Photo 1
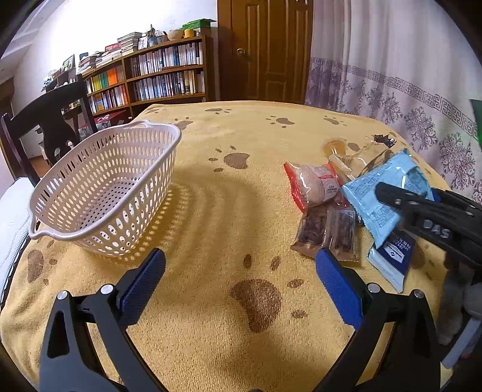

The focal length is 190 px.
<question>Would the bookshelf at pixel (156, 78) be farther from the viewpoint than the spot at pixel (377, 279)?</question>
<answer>Yep</answer>
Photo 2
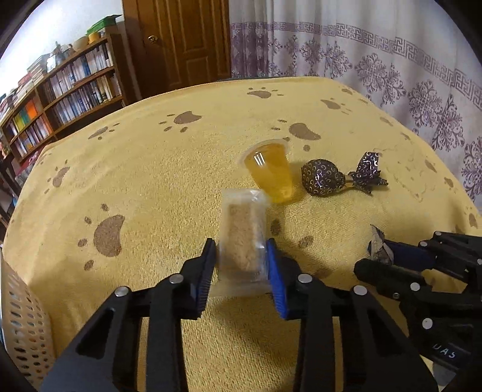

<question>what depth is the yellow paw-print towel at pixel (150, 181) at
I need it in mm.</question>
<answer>173 mm</answer>
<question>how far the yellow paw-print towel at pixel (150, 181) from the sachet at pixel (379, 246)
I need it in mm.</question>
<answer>202 mm</answer>
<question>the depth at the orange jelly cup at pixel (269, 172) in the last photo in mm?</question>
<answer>144 mm</answer>
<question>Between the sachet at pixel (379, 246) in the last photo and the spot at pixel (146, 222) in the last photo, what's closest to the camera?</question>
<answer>The sachet at pixel (379, 246) in the last photo</answer>
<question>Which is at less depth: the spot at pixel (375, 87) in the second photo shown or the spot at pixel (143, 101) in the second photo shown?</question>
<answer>The spot at pixel (143, 101) in the second photo shown</answer>
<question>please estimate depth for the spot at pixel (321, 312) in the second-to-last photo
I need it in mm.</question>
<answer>121 mm</answer>
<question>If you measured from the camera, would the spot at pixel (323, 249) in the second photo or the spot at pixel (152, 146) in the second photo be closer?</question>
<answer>The spot at pixel (323, 249) in the second photo</answer>
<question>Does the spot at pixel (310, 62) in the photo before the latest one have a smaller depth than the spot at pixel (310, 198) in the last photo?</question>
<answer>Nope</answer>
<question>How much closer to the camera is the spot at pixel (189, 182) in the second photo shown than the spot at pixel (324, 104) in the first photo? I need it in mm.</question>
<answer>990 mm</answer>
